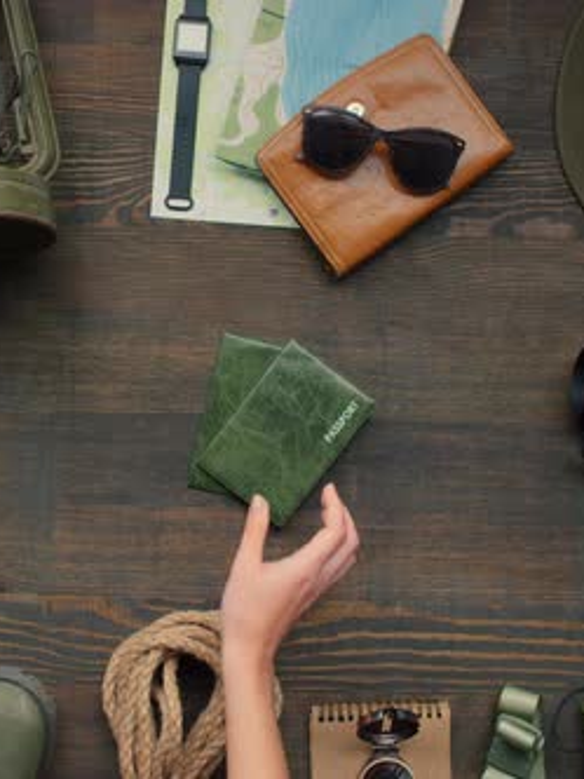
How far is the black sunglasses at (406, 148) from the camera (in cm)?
119.8
